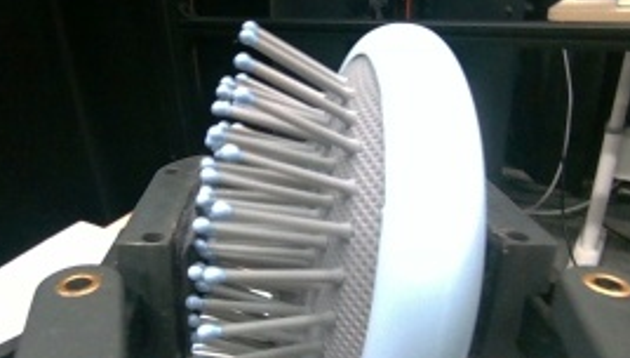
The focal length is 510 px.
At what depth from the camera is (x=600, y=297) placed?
71mm

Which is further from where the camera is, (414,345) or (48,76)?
(48,76)

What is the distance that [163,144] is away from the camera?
58.62 inches

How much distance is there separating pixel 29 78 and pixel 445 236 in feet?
4.126

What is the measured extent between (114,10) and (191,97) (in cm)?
29.8

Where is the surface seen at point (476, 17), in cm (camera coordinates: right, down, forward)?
(45.3, -45.8, 149.8)

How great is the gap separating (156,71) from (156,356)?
54.82 inches

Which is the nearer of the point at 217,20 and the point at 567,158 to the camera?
the point at 217,20

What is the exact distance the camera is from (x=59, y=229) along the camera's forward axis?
1.250 meters

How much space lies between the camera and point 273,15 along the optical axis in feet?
4.183

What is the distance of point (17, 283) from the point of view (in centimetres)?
40.5

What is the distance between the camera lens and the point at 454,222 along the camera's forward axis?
68 millimetres

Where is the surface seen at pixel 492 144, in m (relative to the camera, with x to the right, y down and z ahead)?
(0.507, -0.098, 1.519)

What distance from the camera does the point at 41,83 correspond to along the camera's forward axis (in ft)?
3.732

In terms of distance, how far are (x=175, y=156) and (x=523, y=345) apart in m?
1.467

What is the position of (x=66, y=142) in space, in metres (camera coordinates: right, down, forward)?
(-0.618, -0.091, 1.225)

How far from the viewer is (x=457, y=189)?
69 millimetres

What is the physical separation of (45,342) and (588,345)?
0.212ft

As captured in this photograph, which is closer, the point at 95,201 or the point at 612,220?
the point at 95,201

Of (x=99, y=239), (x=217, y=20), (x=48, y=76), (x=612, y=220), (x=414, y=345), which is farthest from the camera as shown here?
(x=612, y=220)

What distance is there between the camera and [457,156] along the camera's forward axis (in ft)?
0.234

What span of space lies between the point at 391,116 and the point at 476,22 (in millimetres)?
949

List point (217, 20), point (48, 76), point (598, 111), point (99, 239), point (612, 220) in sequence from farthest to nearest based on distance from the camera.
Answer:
1. point (612, 220)
2. point (598, 111)
3. point (217, 20)
4. point (48, 76)
5. point (99, 239)
